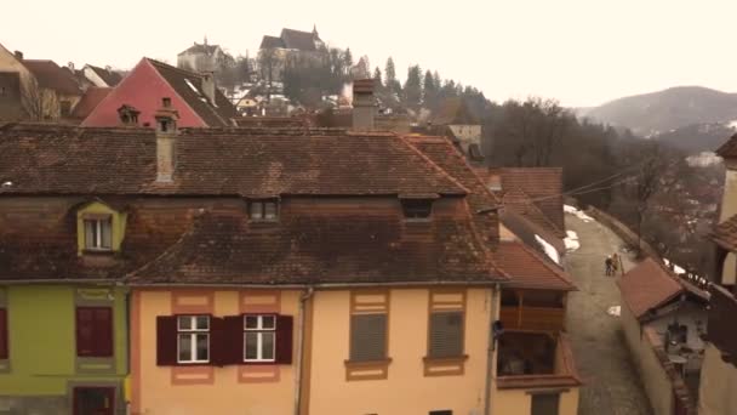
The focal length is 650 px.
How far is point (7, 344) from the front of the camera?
1414 centimetres

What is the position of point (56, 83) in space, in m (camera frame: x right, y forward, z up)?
(-26.59, 55.06, 10.58)

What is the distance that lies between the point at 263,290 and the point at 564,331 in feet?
29.5

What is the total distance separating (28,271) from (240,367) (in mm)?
4998

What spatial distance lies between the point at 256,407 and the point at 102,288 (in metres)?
4.30

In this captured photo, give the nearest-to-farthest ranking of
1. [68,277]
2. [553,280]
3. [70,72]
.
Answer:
1. [68,277]
2. [553,280]
3. [70,72]

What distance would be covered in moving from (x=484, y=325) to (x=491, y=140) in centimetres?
6666

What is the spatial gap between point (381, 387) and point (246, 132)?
7.14 metres

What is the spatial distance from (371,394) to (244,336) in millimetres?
3185

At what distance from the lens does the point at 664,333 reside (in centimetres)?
2061

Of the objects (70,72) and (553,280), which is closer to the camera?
(553,280)

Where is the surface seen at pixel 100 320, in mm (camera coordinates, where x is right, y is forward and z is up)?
(-5939, 14297, -2507)

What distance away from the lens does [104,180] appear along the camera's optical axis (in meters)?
15.0

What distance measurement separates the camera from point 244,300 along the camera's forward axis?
1433 centimetres

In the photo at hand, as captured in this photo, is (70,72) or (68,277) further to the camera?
(70,72)

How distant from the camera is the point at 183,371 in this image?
47.1 ft

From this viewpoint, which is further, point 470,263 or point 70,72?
point 70,72

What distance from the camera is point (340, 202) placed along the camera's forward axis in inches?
596

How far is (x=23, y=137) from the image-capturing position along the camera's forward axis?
1598cm

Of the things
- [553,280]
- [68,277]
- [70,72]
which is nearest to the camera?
[68,277]

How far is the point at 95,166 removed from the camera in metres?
15.3

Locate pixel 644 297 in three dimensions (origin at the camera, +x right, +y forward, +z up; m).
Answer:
(9.33, 21.86, -3.05)

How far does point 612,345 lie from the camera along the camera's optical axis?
2289 centimetres
